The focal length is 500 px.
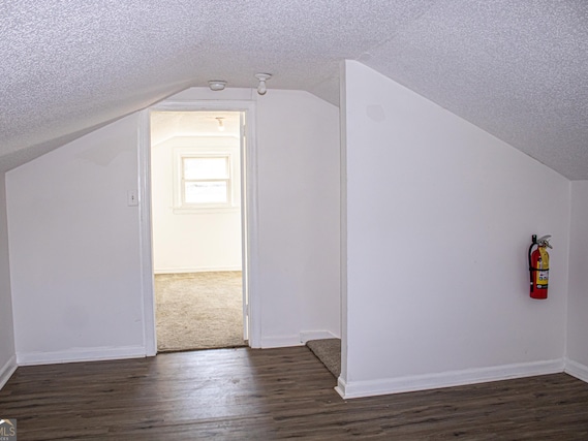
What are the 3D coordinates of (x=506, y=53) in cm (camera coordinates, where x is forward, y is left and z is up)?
(213, -89, 70)

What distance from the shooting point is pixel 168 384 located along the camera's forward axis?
3.19 m

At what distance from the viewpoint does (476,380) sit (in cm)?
321

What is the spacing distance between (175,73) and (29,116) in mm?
889

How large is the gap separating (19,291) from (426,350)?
9.18ft

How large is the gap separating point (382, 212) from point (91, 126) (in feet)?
6.34

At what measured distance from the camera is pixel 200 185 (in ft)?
23.8

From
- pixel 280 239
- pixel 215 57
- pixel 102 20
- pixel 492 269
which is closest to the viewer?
pixel 102 20

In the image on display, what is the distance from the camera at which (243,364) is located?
11.7 feet

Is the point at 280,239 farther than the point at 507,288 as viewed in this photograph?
Yes

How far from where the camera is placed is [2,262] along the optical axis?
329cm

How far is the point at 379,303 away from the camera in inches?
119

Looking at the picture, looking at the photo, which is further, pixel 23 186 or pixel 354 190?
pixel 23 186

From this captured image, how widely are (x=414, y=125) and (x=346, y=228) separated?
0.74 m

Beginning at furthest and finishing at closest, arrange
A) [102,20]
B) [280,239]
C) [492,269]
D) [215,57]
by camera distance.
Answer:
[280,239] → [492,269] → [215,57] → [102,20]

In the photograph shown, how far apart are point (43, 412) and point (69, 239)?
1250 mm

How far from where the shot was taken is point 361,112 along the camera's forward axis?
2.92m

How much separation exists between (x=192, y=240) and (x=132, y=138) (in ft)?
12.0

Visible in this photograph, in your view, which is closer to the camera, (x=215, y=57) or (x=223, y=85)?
(x=215, y=57)

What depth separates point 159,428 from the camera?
262 centimetres

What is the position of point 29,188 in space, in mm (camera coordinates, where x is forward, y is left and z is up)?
(3482, 1859, 225)

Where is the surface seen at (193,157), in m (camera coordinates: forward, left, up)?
(7.16, 1.44, 0.90)

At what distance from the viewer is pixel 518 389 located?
10.2 ft
